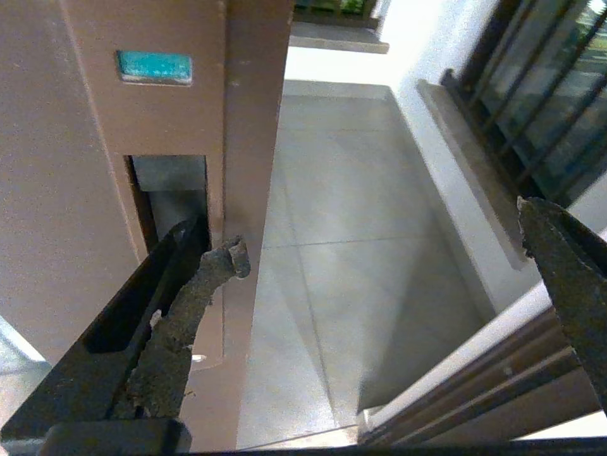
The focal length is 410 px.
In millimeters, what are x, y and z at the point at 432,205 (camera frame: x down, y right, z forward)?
(-85, 489, 1503)

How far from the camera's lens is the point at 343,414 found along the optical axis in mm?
1070

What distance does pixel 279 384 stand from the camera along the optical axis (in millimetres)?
1095

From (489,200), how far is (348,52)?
92.7 cm

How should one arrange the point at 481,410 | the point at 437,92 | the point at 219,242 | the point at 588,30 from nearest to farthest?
the point at 219,242 < the point at 481,410 < the point at 588,30 < the point at 437,92

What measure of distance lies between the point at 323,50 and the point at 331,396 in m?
1.362

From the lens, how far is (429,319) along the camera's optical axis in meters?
1.252

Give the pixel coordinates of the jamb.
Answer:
(541, 339)

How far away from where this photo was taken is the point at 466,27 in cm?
141.0

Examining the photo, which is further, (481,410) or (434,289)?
(434,289)

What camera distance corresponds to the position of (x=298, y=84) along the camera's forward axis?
1.755 m

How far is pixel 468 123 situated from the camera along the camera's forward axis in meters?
1.436

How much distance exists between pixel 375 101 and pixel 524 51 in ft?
2.154

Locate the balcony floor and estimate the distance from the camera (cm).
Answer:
[349, 208], 144.5 cm

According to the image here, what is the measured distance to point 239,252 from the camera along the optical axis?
0.675ft

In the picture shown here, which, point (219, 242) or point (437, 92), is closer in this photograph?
point (219, 242)

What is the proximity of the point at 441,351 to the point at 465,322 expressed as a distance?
0.136m

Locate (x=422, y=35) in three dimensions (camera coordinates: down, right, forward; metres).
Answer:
(-0.774, 0.476, 1.589)

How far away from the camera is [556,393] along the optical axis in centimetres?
41.4
